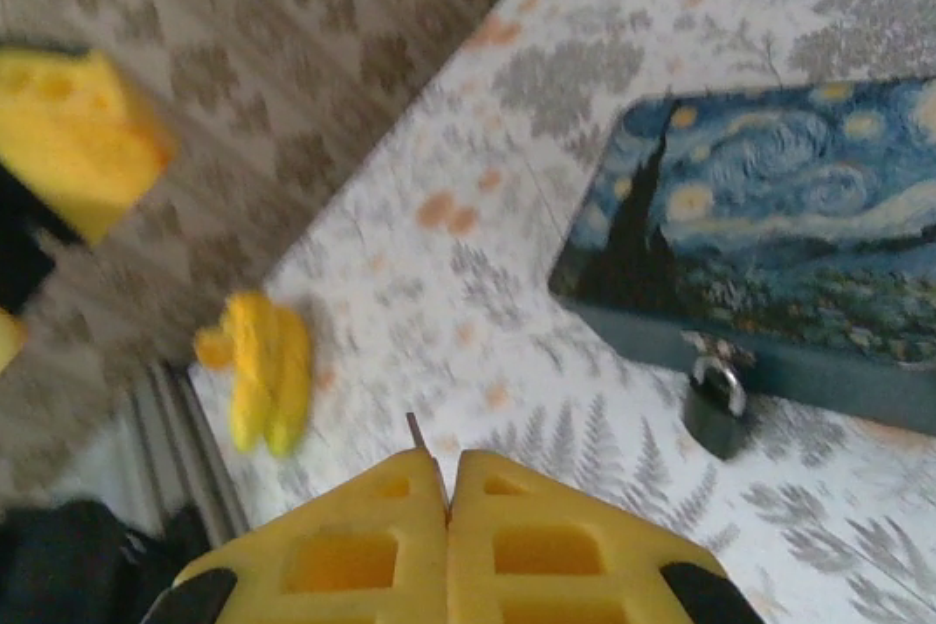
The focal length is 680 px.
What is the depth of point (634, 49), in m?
0.527
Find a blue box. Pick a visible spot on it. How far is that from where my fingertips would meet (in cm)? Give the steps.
Where the fingertips would meet: pixel (446, 490), depth ≈ 9.3 cm
Blue box: pixel (783, 214), depth ≈ 28.5 cm
Ahead = object depth − fingertip depth = 28.5 − 9.3 = 19.2 cm
Right of the fingertips ≈ 14.4 cm
Down from the fingertips ≈ -4.2 cm
Total distance = √(ahead² + right² + down²) = √(19.2² + 14.4² + (-4.2)²) = 24.4 cm
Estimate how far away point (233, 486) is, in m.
0.535
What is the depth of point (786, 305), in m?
0.263
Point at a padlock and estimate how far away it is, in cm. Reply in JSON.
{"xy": [718, 411], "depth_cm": 30.2}
